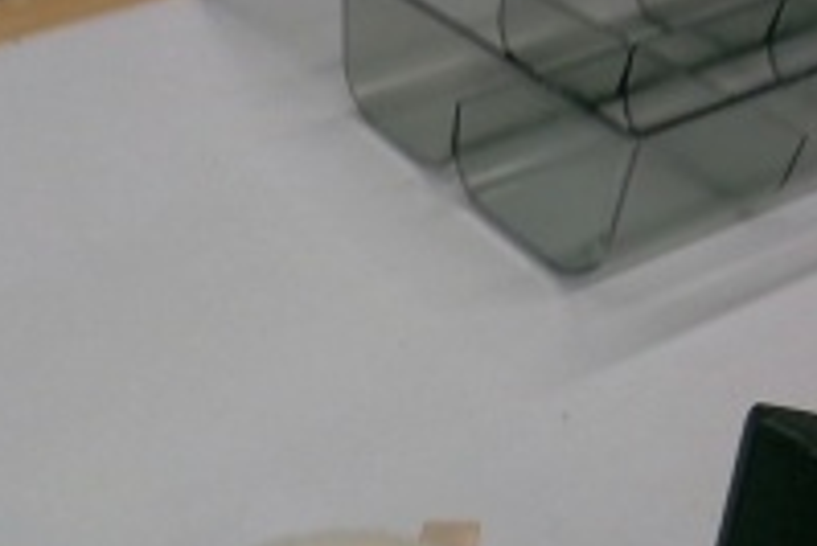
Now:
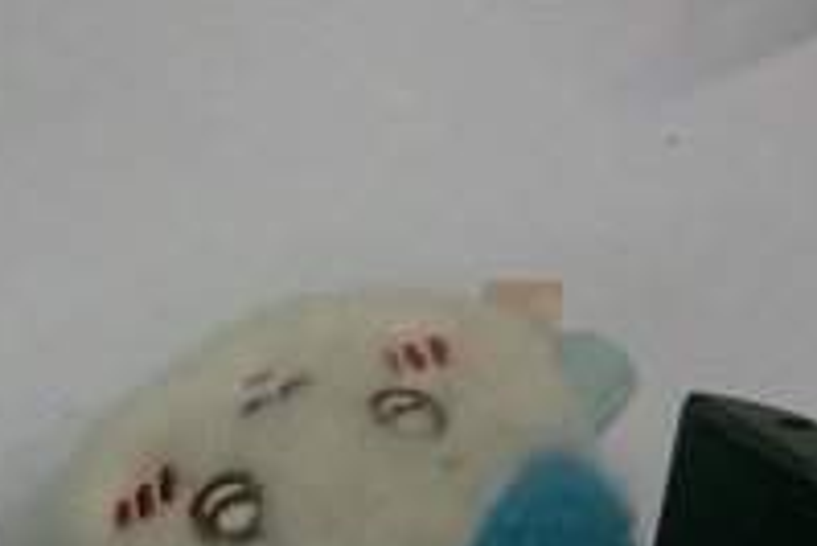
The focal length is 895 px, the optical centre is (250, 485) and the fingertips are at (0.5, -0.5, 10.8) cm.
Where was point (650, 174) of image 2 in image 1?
[550, 445]
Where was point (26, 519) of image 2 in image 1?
out of view
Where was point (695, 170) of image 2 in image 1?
[584, 439]
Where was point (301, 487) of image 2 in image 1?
out of view
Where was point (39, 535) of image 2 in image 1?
out of view
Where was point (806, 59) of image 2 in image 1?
[664, 356]
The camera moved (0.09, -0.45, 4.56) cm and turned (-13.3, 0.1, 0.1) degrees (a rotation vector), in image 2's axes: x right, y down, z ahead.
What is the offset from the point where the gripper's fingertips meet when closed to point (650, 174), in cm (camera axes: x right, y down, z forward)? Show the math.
Same point in image 1: (550, 445)
Lens distortion: small
Without the rotation = (550, 445) rotated by (13.3, -0.1, -0.1) degrees = (560, 230)
Shift in x = 560 − 650 = -90 px
Pixels from centre = 560 − 250 = 310 px
Depth = (focal length × move right − pixels from centre × move ahead) / shift = (895 × 0.09 − 310 × 4.56) / (-90) = (80.55 − 1413.6) / (-90) = -1333.05 / (-90) = 14.8 cm
Right of the camera = (x − centre x) × depth / focal length = (650 − 250) × 14.8 / 895 = 6.6 cm
Down from the camera = (y − centre y) × depth / focal length = (174 − 485) × 14.8 / 895 = -5.1 cm
From the fingertips = (right, down, depth) − fingertips = (6.6, -5.1, 14.8) − (0.5, -0.5, 10.8) = (6.1, -4.6, 4.0) cm
Is that point where the fingertips would close? no
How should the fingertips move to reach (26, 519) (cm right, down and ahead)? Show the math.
Same point in image 1: out of view, so can't triangulate
Depth ≈ 12.7 cm
Right of the camera = (x − centre x) × depth / focal length = (26 − 250) × 12.7 / 895 = -3.2 cm
Down from the camera = (y − centre y) × depth / focal length = (519 − 485) × 12.7 / 895 = 0.5 cm
From the fingertips = (right, down, depth) − fingertips = (-3.2, 0.5, 12.7) − (0.5, -0.5, 10.8) = (-3.7, 1.0, 1.9) cm
Is that point where the fingertips would close? no
